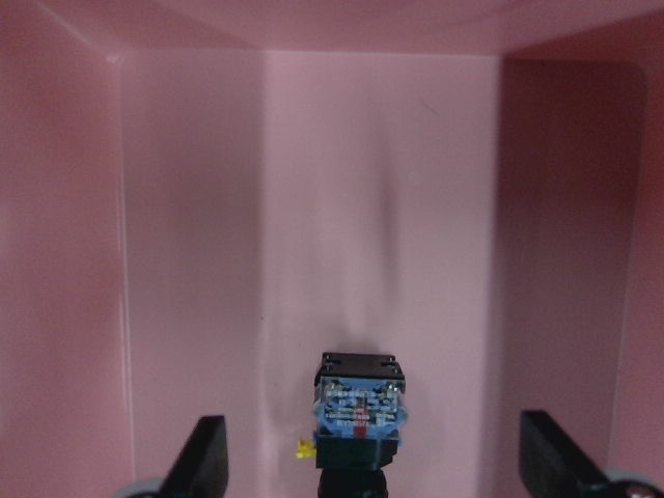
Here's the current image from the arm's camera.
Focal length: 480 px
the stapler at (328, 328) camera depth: Not visible
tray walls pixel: (62, 260)
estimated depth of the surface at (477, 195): 20.2 cm
